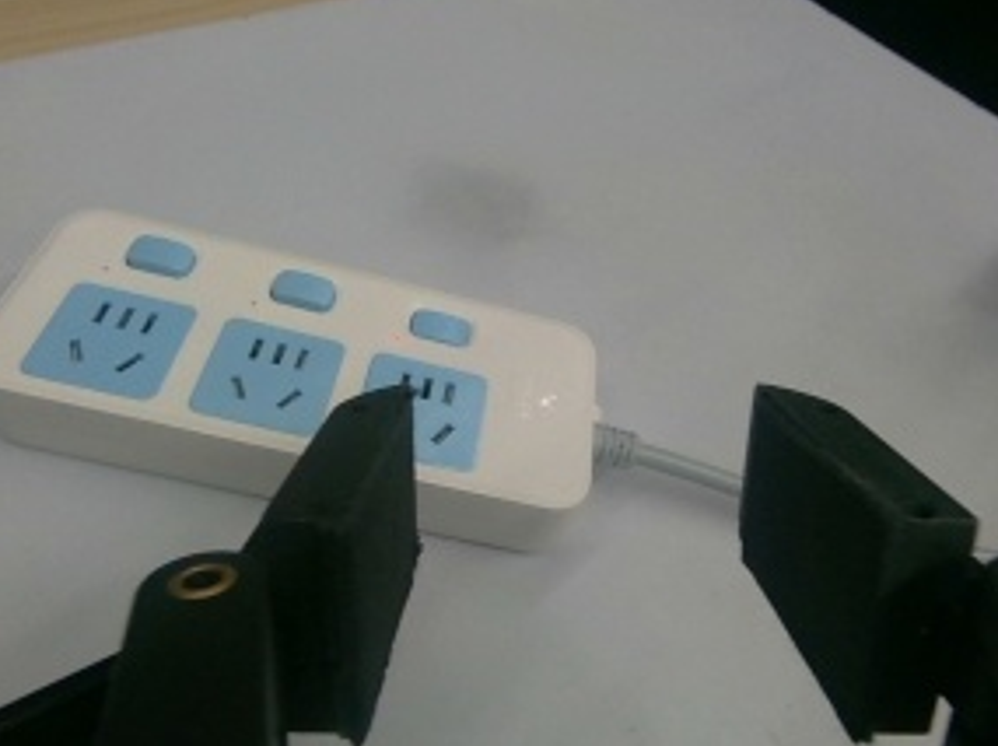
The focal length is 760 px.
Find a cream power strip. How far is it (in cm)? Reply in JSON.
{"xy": [173, 348], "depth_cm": 20.5}
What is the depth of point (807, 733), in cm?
21.5
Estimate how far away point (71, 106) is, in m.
0.297
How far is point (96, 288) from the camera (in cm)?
21.0
